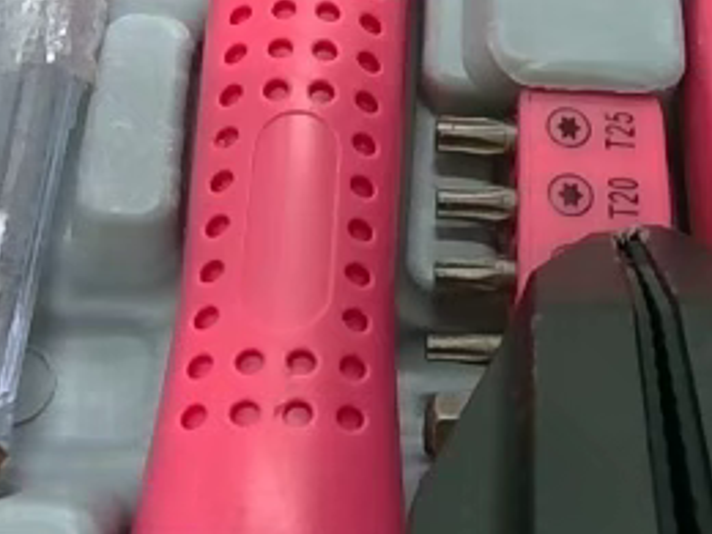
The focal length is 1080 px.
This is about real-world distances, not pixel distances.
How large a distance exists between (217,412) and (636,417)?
4.1 cm

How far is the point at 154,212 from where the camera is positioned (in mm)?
110

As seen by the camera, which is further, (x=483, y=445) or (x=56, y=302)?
(x=56, y=302)

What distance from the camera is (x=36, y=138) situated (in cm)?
11.2

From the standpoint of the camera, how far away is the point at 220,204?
10.2 cm

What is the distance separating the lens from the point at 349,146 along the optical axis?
0.339 ft

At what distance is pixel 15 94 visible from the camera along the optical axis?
4.44 inches

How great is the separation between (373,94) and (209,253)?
0.02 metres

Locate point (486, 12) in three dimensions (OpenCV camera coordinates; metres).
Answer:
(0.013, -0.026, 0.108)

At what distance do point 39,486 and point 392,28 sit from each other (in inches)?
2.13

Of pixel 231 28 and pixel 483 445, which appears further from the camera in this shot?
pixel 231 28

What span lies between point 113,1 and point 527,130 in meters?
0.05

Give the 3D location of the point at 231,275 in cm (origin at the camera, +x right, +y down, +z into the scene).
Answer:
(-1.1, 0.1, 9.9)

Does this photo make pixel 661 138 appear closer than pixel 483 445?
No

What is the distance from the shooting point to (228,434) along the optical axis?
9.3cm

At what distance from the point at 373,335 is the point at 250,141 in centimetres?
2.2

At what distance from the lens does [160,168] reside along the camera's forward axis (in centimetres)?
11.1

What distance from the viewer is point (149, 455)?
0.10m

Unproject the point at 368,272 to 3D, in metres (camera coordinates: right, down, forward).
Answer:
(0.001, 0.000, 0.101)

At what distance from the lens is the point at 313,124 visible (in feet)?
0.34
